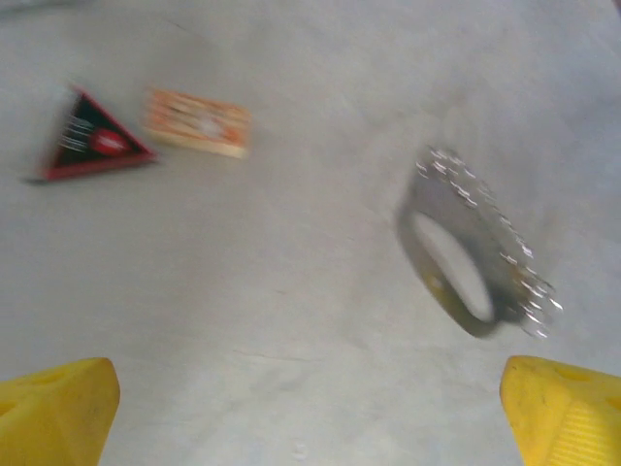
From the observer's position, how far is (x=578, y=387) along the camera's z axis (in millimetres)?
72

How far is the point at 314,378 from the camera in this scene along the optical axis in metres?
0.235

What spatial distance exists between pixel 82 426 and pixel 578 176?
466 mm

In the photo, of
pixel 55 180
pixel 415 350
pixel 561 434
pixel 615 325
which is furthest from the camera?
pixel 615 325

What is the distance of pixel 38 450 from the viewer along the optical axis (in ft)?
0.225

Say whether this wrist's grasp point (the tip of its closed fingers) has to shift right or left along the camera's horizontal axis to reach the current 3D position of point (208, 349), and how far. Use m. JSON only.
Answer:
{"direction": "left", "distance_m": 0.056}

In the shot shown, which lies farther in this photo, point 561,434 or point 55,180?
point 55,180

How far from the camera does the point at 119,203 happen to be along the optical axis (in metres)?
0.217

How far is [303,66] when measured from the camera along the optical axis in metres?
0.290

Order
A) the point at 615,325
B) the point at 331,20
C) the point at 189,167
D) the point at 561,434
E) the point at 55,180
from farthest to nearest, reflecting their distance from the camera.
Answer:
the point at 615,325 > the point at 331,20 > the point at 189,167 > the point at 55,180 > the point at 561,434

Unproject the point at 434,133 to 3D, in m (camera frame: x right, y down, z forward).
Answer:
(0.111, -0.086, 0.325)

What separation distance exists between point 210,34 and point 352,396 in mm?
263

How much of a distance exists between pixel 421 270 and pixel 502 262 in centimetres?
8.6

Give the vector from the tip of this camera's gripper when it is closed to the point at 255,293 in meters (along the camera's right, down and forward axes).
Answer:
(-0.031, 0.001, 0.141)

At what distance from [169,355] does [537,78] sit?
0.446 meters

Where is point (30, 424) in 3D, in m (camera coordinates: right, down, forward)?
(-0.048, 0.034, 0.067)

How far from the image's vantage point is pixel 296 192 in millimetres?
261

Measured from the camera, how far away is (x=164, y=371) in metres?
0.205

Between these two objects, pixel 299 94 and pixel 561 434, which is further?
pixel 299 94

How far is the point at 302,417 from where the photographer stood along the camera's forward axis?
22.7 cm

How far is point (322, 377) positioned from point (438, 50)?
308mm

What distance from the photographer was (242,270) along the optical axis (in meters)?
0.234

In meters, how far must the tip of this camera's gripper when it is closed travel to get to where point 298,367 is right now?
0.148

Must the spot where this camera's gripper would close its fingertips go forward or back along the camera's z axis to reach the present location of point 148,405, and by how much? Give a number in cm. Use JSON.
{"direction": "forward", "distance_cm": 10.6}

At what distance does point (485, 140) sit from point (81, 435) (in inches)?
14.45

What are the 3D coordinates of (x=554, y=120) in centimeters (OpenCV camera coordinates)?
(26.4, -12.0, 39.9)

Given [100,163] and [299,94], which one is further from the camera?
[299,94]
